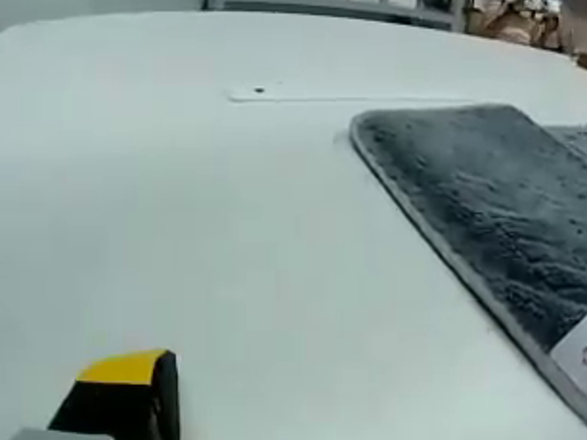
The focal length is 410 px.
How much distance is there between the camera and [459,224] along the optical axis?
205mm

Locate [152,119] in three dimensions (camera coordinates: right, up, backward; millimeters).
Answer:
(-119, 76, -310)

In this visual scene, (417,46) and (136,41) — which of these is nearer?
(136,41)

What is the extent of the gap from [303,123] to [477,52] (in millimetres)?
683

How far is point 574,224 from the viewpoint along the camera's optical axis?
20.0 cm

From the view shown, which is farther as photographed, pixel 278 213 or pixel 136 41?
pixel 136 41

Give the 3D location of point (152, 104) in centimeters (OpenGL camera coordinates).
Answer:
(-13.2, 9.7, -33.9)

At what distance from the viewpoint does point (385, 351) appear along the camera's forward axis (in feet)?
0.48

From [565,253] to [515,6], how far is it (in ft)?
5.59

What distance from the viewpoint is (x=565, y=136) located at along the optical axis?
13.85 inches

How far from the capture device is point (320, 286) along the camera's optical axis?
0.18 metres

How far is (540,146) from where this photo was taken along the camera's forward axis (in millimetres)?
290

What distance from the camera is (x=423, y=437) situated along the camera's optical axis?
0.12 metres

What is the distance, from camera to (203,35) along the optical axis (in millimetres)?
600

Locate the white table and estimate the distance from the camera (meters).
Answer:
(169, 236), 0.196 meters

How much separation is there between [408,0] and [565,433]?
9.022ft

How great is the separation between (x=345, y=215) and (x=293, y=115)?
146 millimetres

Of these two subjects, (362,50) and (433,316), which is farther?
(362,50)
